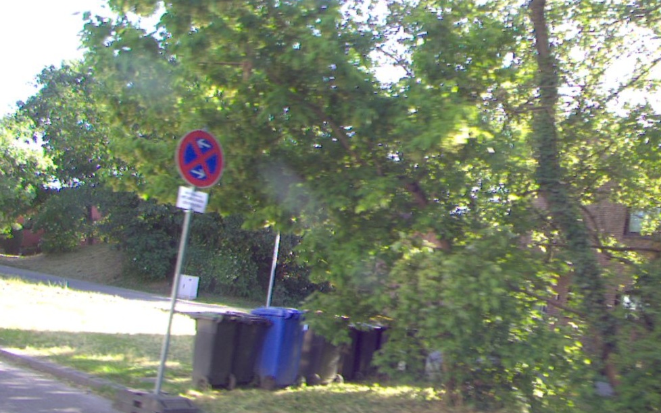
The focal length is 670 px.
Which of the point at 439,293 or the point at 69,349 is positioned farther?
the point at 69,349

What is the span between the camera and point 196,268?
103 feet

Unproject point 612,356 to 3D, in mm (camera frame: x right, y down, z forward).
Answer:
(3215, 1636, 7126)

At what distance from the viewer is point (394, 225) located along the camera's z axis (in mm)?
8727

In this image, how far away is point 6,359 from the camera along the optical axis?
31.6 feet

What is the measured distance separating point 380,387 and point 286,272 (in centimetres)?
2888

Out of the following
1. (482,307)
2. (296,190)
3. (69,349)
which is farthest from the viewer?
(69,349)

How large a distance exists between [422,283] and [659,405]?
9.08 feet

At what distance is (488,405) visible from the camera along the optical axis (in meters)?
7.78

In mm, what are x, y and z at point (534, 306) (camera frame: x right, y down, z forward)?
(2663, 1237, 8401)

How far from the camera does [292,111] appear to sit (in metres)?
7.59

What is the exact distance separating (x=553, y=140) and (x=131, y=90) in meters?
5.92

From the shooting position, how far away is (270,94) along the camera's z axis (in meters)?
7.10

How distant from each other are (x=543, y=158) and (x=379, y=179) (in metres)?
2.06

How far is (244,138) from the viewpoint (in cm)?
817

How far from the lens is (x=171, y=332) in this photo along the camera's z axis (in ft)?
48.0

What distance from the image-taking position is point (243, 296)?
32.5 m

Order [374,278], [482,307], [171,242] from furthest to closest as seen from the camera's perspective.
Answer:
1. [171,242]
2. [374,278]
3. [482,307]

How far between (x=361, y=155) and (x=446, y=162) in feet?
4.60

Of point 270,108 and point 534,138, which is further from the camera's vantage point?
point 534,138

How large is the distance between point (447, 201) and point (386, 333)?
1906 millimetres

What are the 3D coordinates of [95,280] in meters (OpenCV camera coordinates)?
(-10.57, 3.37, 32.75)
